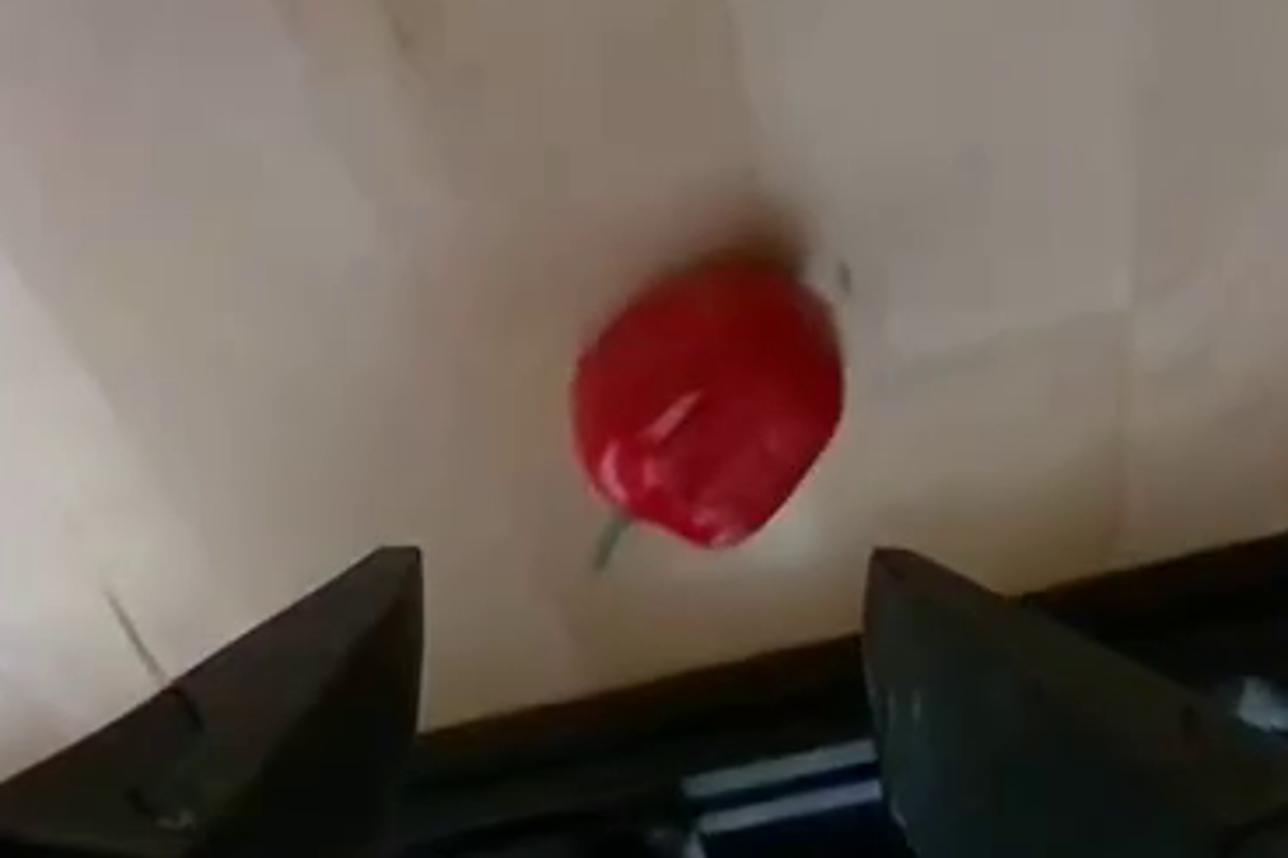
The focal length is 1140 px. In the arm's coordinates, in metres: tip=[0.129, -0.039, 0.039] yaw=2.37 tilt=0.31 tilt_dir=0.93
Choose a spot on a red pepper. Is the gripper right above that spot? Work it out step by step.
Red pepper: at (708, 407)
Where the gripper would land: (621, 346)
Offset right in the image ≈ 0.011 m
Offset up in the image ≈ -0.004 m
Image right, in the arm's axes = (cos(yaw), sin(yaw)) = (cos(2.37), sin(2.37)) = (-0.717, 0.697)
Image up, in the arm's axes = (-sin(yaw), cos(yaw)) = (-0.697, -0.717)
Move = offset right · image right + offset up · image up = 0.011 · (-0.717, 0.697) + (-0.004) · (-0.697, -0.717) = (-0.005, 0.011) m
New position = tip + move = (0.129, -0.039) + (-0.005, 0.011) = (0.124, -0.028) m
Distance to move = √((-0.005)² + 0.011²) = 0.012 m
Lined up (within 0.02 m)? 0.012 < 0.02, so yes
